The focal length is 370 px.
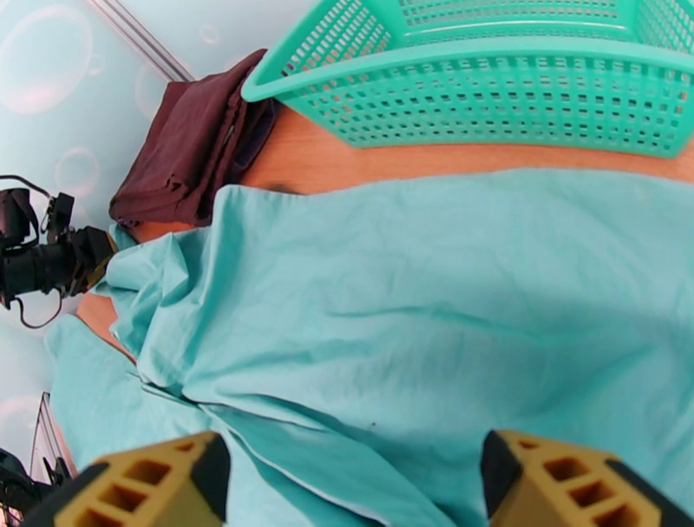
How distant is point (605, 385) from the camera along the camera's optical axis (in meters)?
0.136

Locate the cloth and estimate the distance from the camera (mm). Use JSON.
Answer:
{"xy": [415, 303], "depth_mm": 211}

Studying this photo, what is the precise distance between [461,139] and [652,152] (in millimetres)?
143

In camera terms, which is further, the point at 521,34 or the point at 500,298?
the point at 521,34

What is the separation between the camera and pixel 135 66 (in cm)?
55.1

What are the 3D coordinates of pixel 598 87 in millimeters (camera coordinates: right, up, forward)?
(126, 97, 139)

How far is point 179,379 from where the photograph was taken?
0.263 metres

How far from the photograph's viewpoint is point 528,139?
21.6cm

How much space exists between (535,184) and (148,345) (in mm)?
334

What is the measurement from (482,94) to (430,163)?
84 millimetres

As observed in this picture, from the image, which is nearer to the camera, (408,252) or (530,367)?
(530,367)

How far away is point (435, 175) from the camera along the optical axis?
24.2 cm

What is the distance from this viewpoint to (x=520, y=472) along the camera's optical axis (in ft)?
0.222

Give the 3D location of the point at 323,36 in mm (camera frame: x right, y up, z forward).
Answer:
(-33, 220, 287)

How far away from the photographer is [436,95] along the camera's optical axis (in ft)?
0.651

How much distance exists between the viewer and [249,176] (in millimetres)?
372

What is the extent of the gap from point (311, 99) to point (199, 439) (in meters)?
0.223
